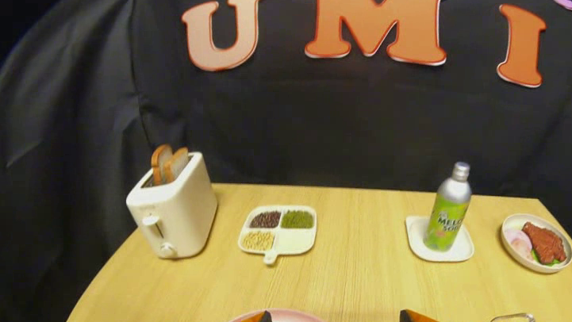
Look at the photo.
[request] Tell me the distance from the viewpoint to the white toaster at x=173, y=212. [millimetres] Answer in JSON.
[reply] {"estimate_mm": 436}
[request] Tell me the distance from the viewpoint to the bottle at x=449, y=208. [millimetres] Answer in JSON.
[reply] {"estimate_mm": 369}
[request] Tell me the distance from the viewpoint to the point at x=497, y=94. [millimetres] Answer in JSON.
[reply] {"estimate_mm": 506}
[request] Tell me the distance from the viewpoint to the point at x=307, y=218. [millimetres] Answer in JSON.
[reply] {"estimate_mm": 567}
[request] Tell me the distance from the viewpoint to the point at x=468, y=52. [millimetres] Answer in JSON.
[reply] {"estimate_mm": 489}
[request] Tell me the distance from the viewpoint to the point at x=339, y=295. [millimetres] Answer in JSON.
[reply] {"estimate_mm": 363}
